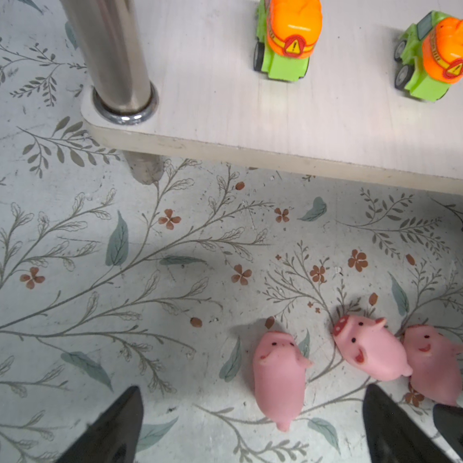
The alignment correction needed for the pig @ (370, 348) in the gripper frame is 7.5 cm to the right and 4.4 cm down.
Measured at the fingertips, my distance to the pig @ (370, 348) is 10.8 cm.
